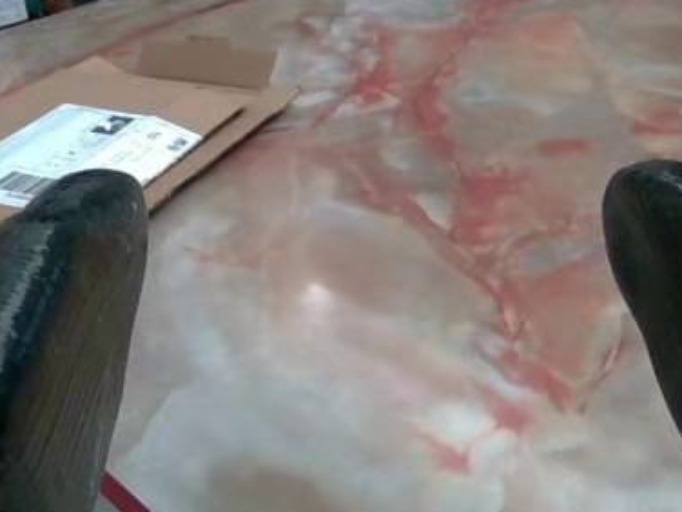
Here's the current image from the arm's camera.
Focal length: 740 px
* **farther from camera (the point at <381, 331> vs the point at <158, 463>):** point at <381, 331>
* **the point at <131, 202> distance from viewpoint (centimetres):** 9.0
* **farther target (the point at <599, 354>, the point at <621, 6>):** point at <621, 6>
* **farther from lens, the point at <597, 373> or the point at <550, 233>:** point at <550, 233>
